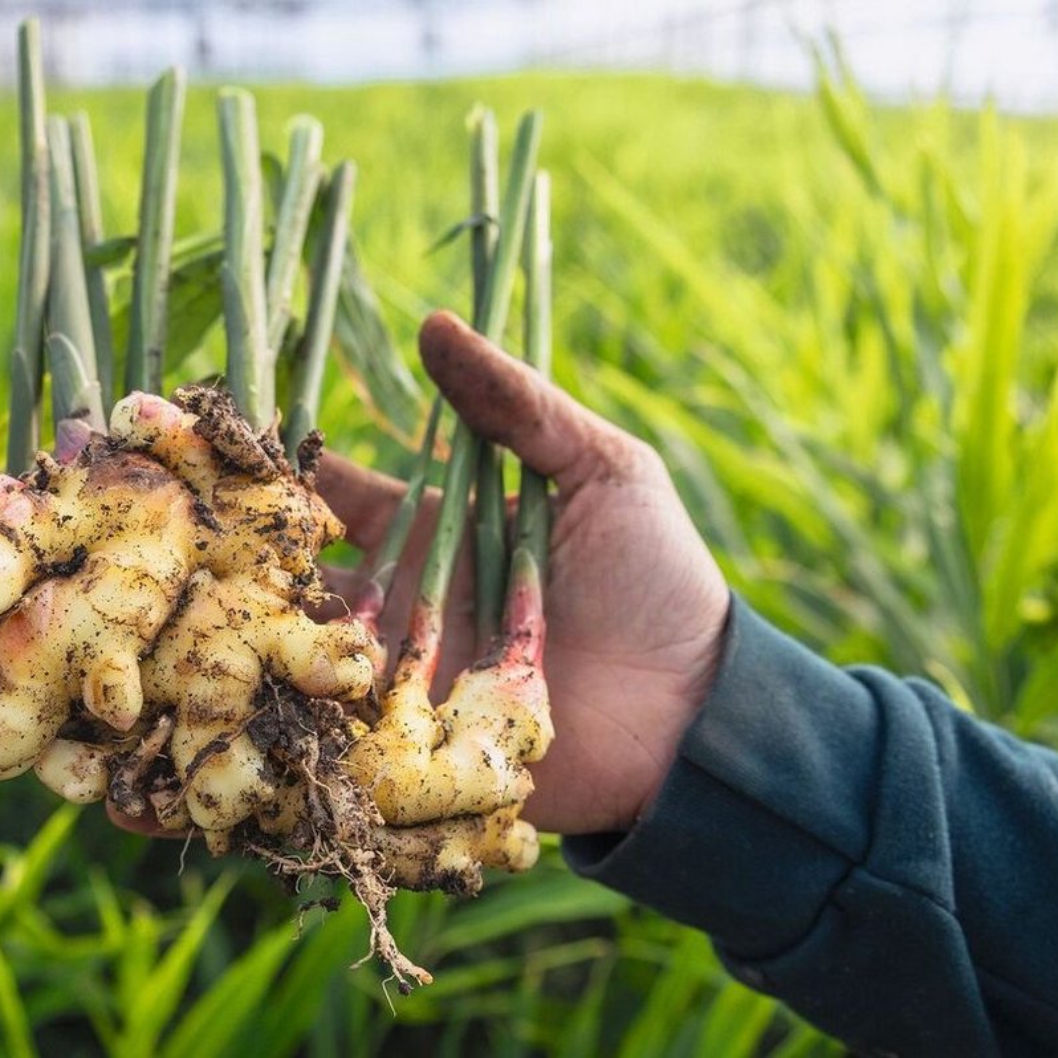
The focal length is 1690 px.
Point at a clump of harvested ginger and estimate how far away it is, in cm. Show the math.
Location: (212, 569)
Endpoints: (21, 32), (428, 977)
Size in the image = sqrt((428 - 21)**2 + (977 - 32)**2) = 1029 px
Real size ~ 25.8 cm
Depth = focal length * real size / size in the image = 1690 * 25.8 / 1029 = 42.4 cm
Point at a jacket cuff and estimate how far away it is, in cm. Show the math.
Location: (755, 798)
Endpoints: (687, 924), (826, 663)
Size in the image = sqrt((826 - 687)**2 + (924 - 663)**2) = 296 px
Real size ~ 8.8 cm
Depth = focal length * real size / size in the image = 1690 * 8.8 / 296 = 50.2 cm
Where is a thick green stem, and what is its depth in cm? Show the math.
Location: (488, 454)
Endpoints: (483, 108), (488, 642)
Size in the image = sqrt((488 - 483)**2 + (642 - 108)**2) = 534 px
Real size ~ 16.6 cm
Depth = focal length * real size / size in the image = 1690 * 16.6 / 534 = 52.5 cm
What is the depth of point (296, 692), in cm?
42.3
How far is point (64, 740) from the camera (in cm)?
42.9
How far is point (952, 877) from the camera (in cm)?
48.4
